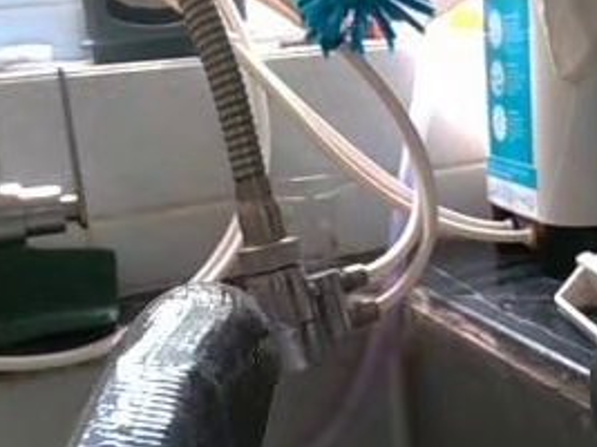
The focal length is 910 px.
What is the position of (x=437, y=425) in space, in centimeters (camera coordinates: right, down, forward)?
(7.2, 10.6, 45.8)

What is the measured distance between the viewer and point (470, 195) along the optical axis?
1.746ft

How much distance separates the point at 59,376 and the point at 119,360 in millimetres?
385

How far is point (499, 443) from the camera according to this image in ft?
1.298

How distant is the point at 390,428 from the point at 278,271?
19.9 centimetres

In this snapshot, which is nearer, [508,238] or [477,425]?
[477,425]

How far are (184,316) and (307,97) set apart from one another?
0.425 m

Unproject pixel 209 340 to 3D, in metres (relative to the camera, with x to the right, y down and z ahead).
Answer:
(-0.009, 0.012, 0.087)

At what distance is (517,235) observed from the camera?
47.2 cm

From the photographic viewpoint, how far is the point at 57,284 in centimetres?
47.2

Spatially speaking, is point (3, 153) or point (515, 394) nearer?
point (515, 394)

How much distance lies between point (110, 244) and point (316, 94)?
0.140 m

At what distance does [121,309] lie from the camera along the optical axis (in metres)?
0.481

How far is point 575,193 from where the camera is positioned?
1.433ft

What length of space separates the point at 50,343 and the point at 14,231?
0.186 ft

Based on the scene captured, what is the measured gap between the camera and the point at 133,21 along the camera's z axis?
0.531 m

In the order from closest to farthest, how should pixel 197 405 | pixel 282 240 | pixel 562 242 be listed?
pixel 197 405 < pixel 282 240 < pixel 562 242

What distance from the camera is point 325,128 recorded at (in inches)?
17.38

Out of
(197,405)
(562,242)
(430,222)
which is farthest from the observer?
(562,242)

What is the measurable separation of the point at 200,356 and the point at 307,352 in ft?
0.898

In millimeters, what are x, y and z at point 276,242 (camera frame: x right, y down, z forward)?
(-8, 8, 350)

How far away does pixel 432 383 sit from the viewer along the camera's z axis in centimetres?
45.6

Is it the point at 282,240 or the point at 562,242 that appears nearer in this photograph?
the point at 282,240
